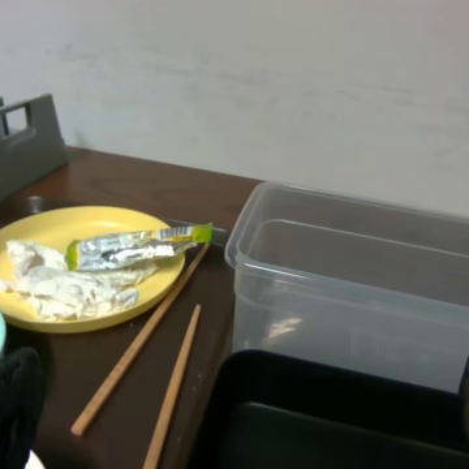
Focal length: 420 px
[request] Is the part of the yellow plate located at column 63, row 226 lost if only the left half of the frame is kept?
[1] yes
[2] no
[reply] [2] no
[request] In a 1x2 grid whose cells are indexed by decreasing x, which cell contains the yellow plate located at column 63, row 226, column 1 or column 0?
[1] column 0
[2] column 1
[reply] [2] column 1
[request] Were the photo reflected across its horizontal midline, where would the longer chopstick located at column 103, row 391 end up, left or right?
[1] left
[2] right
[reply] [1] left
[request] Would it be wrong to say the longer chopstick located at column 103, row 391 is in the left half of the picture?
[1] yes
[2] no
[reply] [2] no
